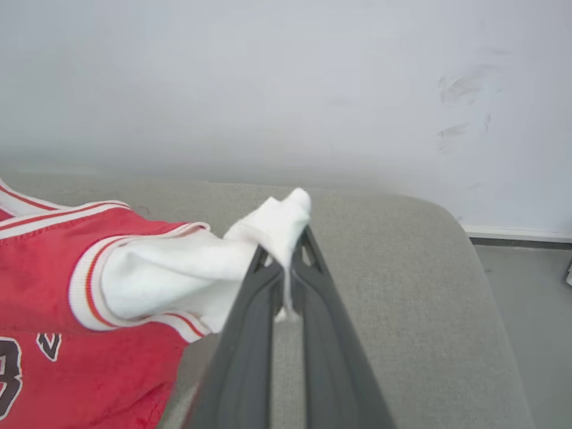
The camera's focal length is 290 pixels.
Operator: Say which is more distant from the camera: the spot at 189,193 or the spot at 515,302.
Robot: Measured from the camera, the farther of the spot at 189,193 and the spot at 515,302 is the spot at 515,302.
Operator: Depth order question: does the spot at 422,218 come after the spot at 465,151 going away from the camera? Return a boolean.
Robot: False
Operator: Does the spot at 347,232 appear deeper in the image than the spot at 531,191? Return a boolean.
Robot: False
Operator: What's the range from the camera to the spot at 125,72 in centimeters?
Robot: The estimated depth of the spot at 125,72 from the camera is 45.5 cm.
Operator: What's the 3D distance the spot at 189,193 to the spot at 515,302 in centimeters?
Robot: The spot at 189,193 and the spot at 515,302 are 76.6 cm apart.
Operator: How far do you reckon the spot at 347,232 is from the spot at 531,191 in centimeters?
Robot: The distance from the spot at 347,232 to the spot at 531,191 is 54.2 cm.
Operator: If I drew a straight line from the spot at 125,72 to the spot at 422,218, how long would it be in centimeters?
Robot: The 3D distance between the spot at 125,72 and the spot at 422,218 comes to 52.5 cm.
